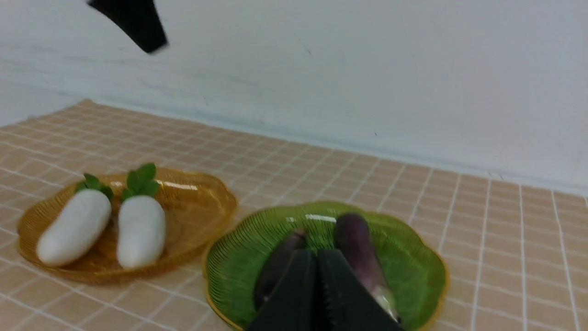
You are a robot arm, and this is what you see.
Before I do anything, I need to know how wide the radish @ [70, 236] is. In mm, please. roughly 52 mm
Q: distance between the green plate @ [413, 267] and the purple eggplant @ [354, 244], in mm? roughly 70 mm
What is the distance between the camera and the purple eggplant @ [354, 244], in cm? roughly 45.6 cm
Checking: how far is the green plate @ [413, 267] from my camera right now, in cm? roughly 45.8 cm
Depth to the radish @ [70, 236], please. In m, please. roughly 0.455 m
